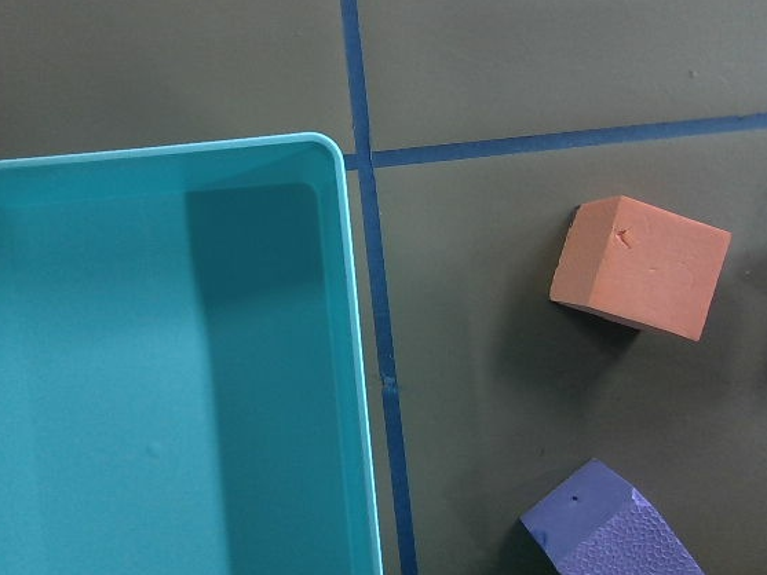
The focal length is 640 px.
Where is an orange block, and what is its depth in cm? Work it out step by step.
Position in the image: (641, 264)
Endpoints: (621, 322), (659, 209)
Size in the image = sqrt((659 - 621)^2 + (322 - 209)^2) = 119 px
Physical size: about 6.2 cm
Depth = focal length * physical size / size in the image = 640 * 6.2 / 119 = 33.3 cm
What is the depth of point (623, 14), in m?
0.394
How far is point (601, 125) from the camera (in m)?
0.394
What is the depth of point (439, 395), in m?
0.390
